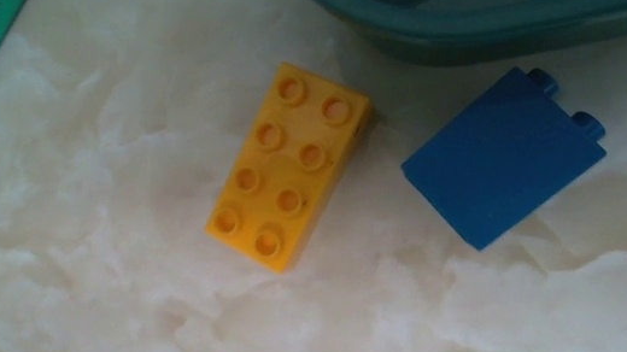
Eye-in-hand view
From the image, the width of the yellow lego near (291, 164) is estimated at 0.033 m.
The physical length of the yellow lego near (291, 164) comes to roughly 0.063 m.
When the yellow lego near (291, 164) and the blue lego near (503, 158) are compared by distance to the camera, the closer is the blue lego.
